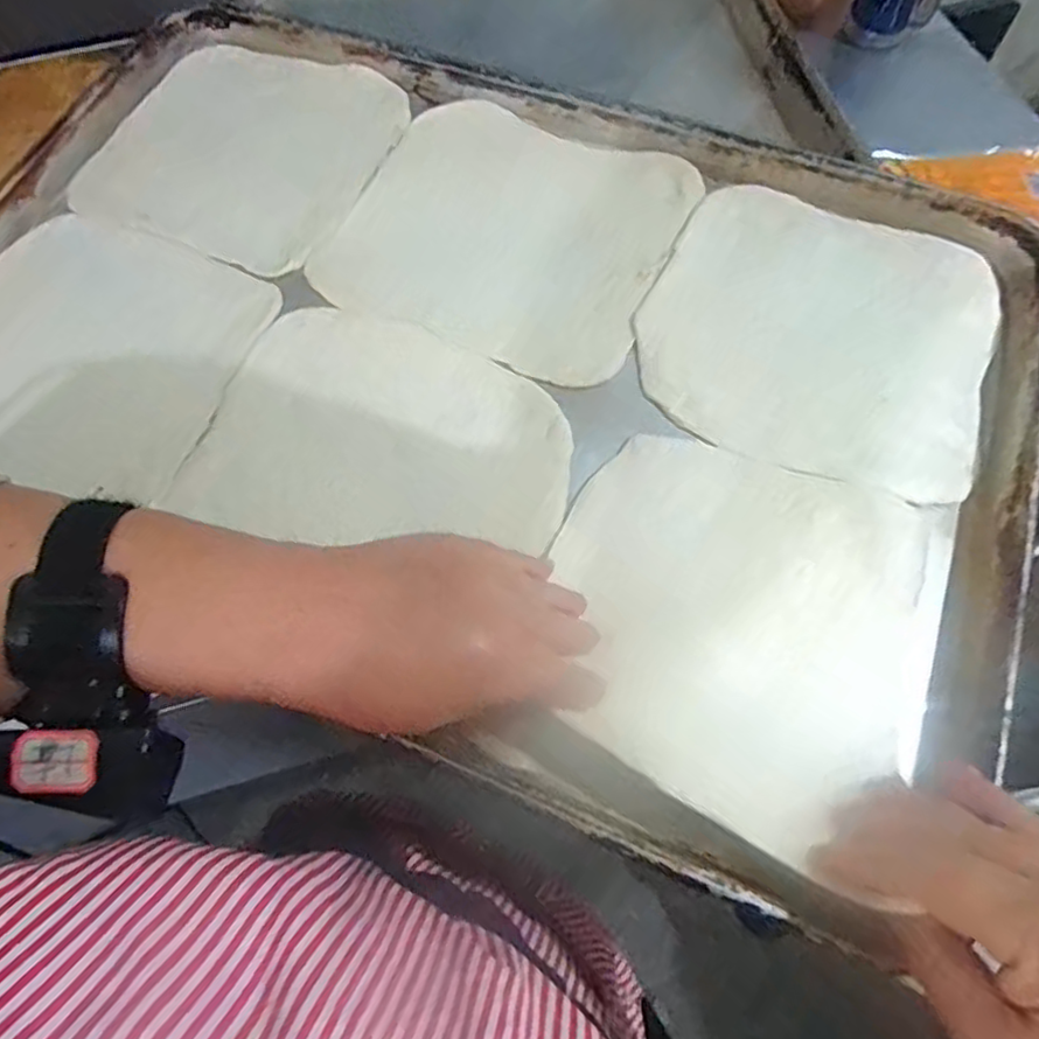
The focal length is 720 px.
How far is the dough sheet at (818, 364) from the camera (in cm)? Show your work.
Endpoints: (634, 315), (980, 415)
Real size ~ 20.5 cm
Apparent size = sqrt((980 - 634)**2 + (415 - 315)**2) = 360 px
Depth = focal length * real size / apparent size = 720 * 20.5 / 360 = 41.0 cm
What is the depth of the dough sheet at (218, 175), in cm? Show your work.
Endpoints: (68, 205), (408, 99)
Real size ~ 24.3 cm
Apparent size = sqrt((408 - 68)**2 + (205 - 99)**2) = 356 px
Depth = focal length * real size / apparent size = 720 * 24.3 / 356 = 49.1 cm
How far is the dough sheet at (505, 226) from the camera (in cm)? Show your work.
Endpoints: (316, 247), (623, 360)
Real size ~ 20.5 cm
Apparent size = sqrt((623 - 316)**2 + (360 - 247)**2) = 327 px
Depth = focal length * real size / apparent size = 720 * 20.5 / 327 = 45.1 cm
